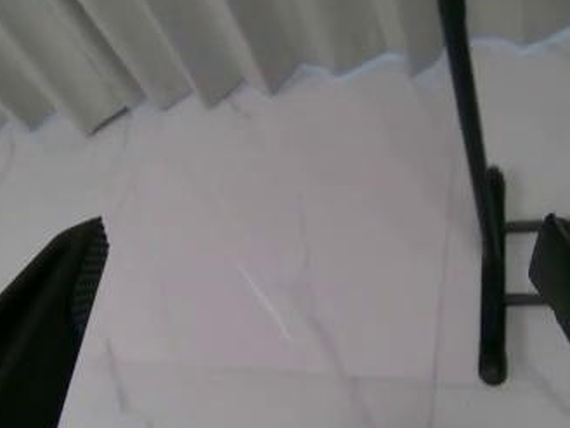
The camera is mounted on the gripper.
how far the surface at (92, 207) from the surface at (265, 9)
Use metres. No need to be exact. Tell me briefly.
The distance is about 0.7 m.
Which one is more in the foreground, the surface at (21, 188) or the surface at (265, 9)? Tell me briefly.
Looks like the surface at (265, 9).
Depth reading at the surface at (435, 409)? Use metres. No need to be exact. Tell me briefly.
0.9 m or so.
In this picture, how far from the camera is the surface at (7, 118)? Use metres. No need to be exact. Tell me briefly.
Roughly 1.9 m.
